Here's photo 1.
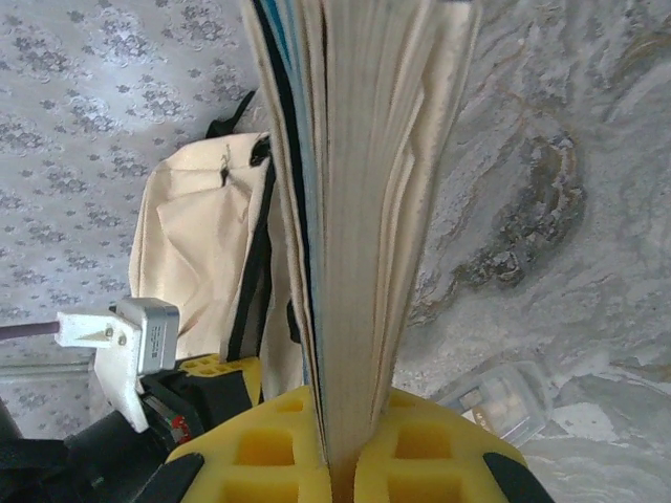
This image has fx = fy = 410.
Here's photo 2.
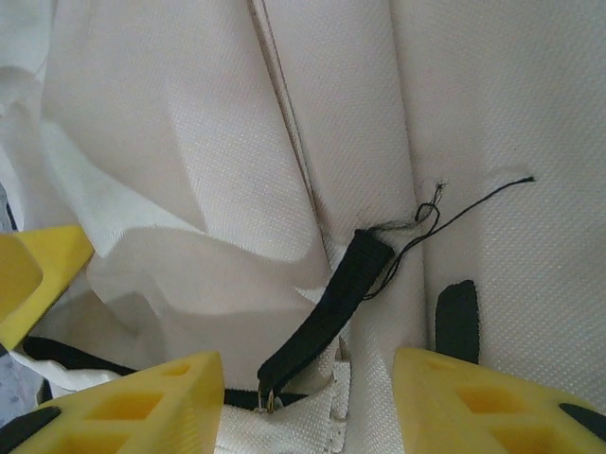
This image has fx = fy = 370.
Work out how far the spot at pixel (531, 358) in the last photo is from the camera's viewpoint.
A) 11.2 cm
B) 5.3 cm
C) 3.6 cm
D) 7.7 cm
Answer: D)
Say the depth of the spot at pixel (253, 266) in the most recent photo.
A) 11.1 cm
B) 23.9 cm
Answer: A)
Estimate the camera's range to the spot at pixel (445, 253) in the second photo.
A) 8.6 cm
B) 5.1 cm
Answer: A)
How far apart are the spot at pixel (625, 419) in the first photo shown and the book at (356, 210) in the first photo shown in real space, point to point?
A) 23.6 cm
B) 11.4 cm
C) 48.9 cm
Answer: A)
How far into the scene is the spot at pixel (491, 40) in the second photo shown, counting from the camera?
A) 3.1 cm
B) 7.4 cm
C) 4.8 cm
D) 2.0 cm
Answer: B)
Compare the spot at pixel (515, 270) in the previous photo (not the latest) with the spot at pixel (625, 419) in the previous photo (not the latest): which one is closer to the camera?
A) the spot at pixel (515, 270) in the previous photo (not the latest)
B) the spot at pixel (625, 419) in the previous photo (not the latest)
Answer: B)
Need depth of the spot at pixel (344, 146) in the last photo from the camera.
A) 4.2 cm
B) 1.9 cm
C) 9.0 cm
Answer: C)
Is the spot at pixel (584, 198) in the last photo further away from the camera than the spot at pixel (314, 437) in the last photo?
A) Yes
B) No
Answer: B)
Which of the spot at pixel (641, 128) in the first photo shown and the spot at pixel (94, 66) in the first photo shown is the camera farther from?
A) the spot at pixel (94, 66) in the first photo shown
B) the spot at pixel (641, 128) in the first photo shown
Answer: A)
